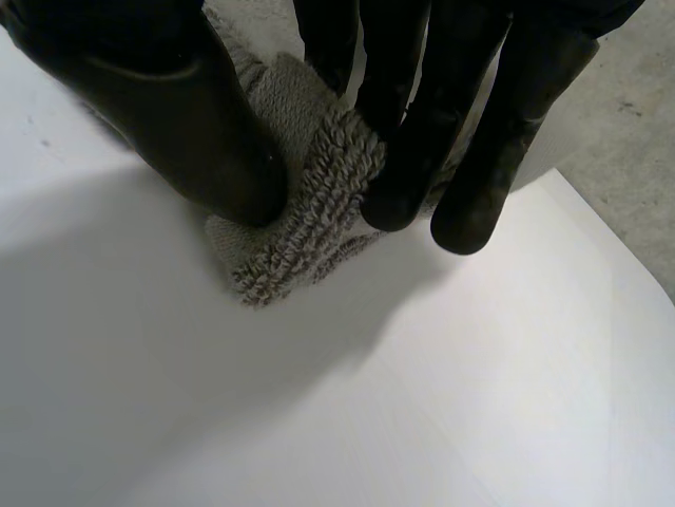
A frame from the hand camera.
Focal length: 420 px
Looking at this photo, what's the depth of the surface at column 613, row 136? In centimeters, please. 53.3
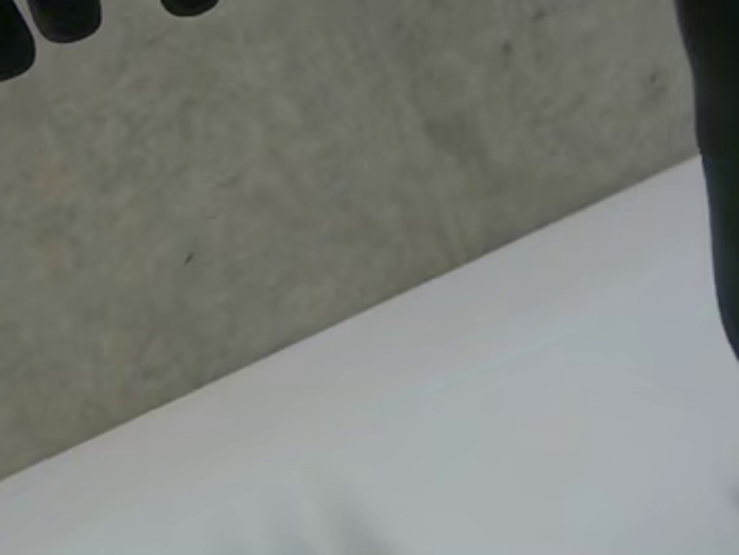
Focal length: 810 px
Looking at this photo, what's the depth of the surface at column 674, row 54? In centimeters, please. 70.2
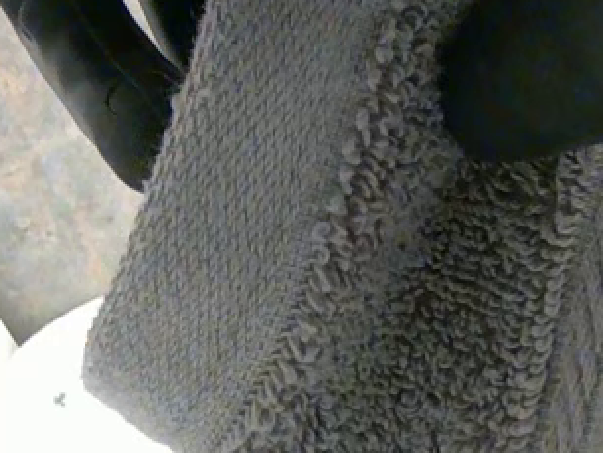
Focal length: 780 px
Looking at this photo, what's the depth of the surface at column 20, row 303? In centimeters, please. 67.9
